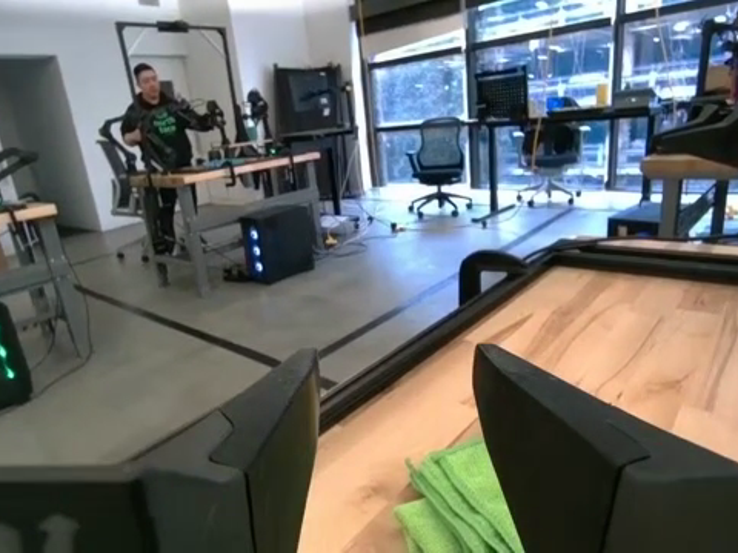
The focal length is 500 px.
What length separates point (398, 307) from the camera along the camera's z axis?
2.841m

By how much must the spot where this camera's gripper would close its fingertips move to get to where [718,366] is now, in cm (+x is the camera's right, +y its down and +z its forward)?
(32.4, 6.5, 37.0)

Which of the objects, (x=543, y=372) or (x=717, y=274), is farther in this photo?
(x=717, y=274)

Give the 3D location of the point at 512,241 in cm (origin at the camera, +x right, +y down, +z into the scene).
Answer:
(110.7, -26.8, 391.0)

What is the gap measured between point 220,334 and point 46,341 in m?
1.032

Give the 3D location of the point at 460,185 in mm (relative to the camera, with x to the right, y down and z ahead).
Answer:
(976, -985, 5421)

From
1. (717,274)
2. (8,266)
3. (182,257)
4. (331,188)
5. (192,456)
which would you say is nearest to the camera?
(192,456)

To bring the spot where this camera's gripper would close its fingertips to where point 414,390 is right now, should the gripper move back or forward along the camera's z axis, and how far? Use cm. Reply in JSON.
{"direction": "forward", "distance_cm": 37.0}

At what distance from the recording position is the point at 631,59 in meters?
4.299

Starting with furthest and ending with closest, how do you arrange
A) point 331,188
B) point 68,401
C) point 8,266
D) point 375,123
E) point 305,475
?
point 375,123
point 331,188
point 8,266
point 68,401
point 305,475

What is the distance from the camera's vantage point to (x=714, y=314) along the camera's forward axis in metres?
0.588

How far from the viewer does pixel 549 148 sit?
15.232 feet

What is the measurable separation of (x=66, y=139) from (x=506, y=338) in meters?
5.436

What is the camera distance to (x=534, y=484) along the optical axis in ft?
0.259

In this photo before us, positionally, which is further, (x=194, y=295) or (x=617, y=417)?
(x=194, y=295)

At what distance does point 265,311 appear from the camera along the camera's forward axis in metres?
2.995

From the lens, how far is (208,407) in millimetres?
2012

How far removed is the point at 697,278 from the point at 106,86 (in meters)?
5.566

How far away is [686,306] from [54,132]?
568.0cm

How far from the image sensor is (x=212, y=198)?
3.607 metres

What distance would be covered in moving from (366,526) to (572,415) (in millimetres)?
293

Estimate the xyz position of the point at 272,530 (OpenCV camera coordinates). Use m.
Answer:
(-0.013, 0.035, 0.067)

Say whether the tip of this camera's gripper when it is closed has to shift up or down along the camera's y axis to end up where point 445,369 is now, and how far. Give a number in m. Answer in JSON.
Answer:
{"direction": "down", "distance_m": 0.076}

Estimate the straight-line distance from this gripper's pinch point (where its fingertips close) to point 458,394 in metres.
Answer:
0.378

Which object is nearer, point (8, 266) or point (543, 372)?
point (543, 372)

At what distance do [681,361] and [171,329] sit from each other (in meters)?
2.764

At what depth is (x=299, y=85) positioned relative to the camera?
13.856 ft
